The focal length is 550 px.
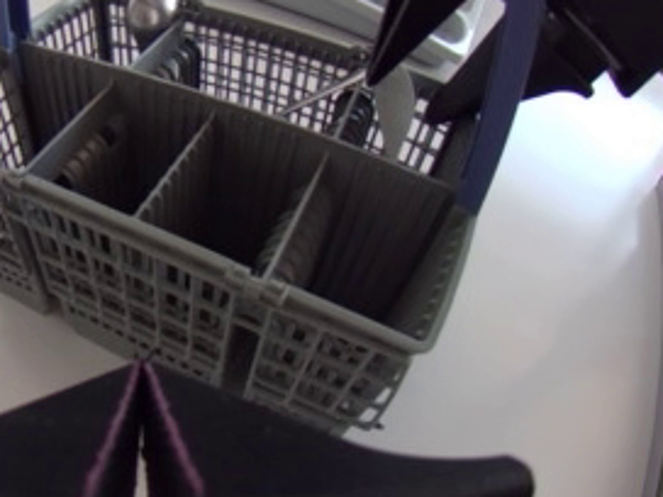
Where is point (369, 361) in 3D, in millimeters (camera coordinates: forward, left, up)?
(179, -14, -36)

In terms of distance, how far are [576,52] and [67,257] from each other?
0.223 m

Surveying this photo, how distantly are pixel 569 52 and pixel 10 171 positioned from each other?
0.734ft

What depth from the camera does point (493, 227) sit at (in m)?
0.385

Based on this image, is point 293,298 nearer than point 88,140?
Yes

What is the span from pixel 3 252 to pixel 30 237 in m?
0.028

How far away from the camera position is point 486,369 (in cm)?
31.4

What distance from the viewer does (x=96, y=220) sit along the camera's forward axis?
0.577 feet

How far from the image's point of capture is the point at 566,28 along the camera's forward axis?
19.6cm

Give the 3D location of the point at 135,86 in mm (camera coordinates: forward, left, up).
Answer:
(217, 81, 70)

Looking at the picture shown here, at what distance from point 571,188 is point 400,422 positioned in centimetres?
26.6

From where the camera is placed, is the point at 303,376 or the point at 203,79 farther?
the point at 203,79

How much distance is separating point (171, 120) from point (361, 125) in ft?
0.293

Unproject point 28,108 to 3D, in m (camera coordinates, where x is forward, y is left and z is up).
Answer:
(0.230, 0.142, 0.069)

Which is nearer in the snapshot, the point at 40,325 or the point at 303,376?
the point at 303,376

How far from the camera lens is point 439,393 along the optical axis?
0.297 meters

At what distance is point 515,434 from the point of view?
292mm

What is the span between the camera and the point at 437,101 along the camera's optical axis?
0.253 metres

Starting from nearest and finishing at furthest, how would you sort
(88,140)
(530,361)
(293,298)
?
(293,298) → (88,140) → (530,361)

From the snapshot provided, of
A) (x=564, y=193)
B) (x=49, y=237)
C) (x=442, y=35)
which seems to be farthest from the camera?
(x=442, y=35)

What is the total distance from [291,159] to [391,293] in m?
0.073

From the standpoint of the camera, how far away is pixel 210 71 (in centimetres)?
27.2

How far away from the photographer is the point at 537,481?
278 millimetres
